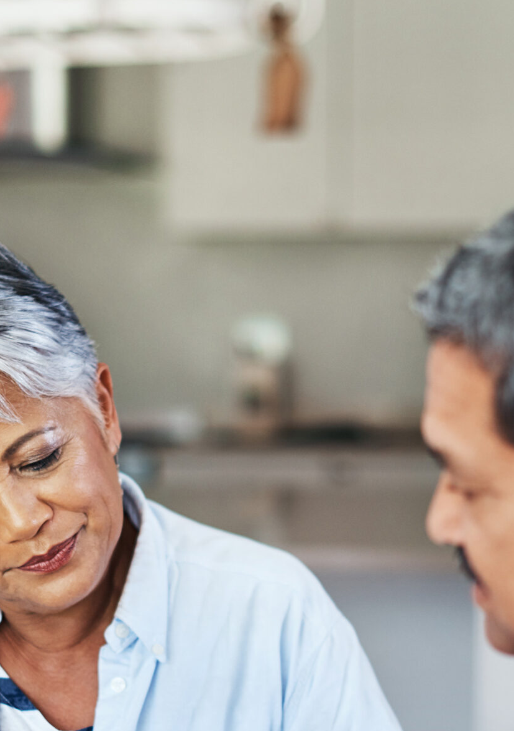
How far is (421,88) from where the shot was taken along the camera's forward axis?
6006 mm

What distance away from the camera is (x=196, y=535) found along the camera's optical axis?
5.55ft

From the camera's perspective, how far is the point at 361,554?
11.2ft

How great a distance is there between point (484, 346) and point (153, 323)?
562 cm

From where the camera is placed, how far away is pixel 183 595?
5.30 feet

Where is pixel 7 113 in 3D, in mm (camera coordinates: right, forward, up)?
(-997, 6223, 1000)

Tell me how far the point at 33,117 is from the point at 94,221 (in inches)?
20.6

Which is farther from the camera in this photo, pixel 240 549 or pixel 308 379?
pixel 308 379

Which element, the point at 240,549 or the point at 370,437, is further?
the point at 370,437

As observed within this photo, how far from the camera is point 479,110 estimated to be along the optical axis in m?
5.99

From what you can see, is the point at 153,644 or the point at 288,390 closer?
the point at 153,644

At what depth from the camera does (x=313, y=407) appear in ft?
20.8

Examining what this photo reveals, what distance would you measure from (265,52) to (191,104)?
339mm

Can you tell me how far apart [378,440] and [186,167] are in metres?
1.31

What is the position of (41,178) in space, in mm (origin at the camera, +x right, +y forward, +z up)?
(-903, 6520, 781)

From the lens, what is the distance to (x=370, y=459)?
5.32 m

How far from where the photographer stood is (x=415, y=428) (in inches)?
242

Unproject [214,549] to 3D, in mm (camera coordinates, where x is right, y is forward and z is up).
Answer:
(-46, 1669, -201)

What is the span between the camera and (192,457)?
16.8 feet

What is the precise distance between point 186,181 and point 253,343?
715 millimetres

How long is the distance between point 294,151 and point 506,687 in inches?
115
